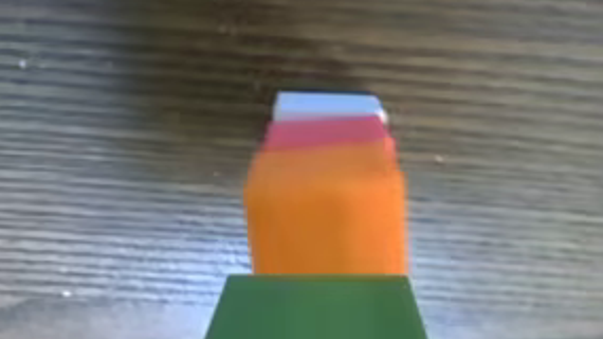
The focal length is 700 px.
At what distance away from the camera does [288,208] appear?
4.55 inches

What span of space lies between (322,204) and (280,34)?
7.9 centimetres

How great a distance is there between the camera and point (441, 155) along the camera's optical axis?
18.9 cm

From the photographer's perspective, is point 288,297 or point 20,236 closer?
point 288,297

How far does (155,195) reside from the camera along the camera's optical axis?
0.193 meters

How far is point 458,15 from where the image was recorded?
18.0 cm

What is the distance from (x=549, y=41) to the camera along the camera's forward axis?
0.181 metres

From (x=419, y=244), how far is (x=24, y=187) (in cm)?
11.1

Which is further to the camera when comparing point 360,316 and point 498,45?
point 498,45

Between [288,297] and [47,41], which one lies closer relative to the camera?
[288,297]

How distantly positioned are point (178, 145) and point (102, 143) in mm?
21

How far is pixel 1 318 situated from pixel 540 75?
0.549ft

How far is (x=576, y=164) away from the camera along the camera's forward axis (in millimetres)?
189

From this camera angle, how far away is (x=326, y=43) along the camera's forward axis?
0.183 metres

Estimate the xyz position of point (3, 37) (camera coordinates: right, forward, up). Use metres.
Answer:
(-0.077, 0.183, 0.034)

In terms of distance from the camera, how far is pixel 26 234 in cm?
19.6

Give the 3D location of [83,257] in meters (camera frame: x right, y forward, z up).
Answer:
(-0.062, 0.197, -0.025)

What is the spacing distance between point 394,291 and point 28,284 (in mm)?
142

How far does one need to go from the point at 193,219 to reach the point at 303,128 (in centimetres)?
6.1

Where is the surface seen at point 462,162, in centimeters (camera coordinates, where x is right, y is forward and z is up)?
(4.4, 18.9, 0.2)

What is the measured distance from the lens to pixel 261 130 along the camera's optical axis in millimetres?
188
